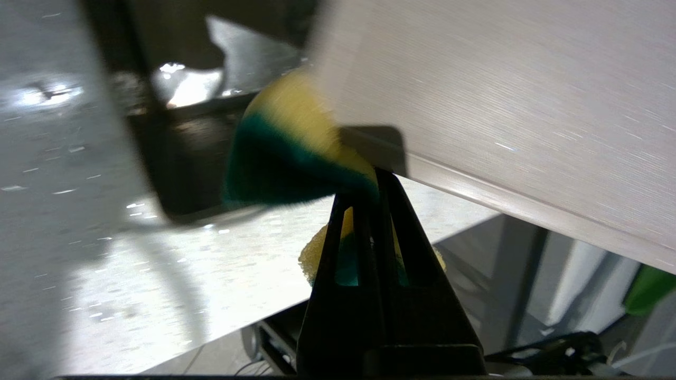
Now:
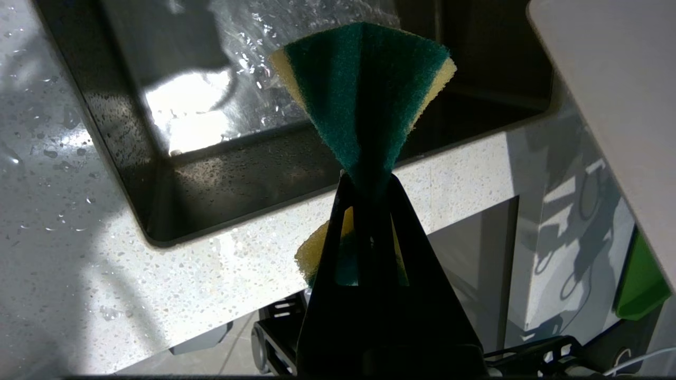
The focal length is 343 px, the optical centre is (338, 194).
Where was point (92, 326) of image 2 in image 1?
[78, 329]
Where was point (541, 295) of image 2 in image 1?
[567, 290]
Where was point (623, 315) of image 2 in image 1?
[630, 310]
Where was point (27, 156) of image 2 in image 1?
out of view
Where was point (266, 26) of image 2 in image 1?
out of view
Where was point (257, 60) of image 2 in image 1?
out of view
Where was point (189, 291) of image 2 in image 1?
[211, 282]
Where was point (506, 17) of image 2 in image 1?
out of view
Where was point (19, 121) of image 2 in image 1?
out of view
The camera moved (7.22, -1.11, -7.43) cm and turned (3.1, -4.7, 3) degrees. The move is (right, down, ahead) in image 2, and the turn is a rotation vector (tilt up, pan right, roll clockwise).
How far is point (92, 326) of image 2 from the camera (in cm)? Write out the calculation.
Same point in image 1: (78, 329)
Lens distortion: small
With the camera's turn undone = (78, 329) rotated by (-3.1, 4.7, -3) degrees = (122, 355)
Shift in x = 122 - 92 = 30 px
Pixels from centre = 122 - 338 = -216 px
Depth = (focal length * move right - pixels from centre * move ahead) / shift = (343 * 7.22 - (-216) * (-7.43)) / 30 = (2476.46 - 1604.88) / 30 = 871.58 / 30 = 29.1 cm
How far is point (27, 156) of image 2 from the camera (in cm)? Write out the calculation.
Same point in image 1: out of view, so can't triangulate
Depth by eye ~ 23.1 cm
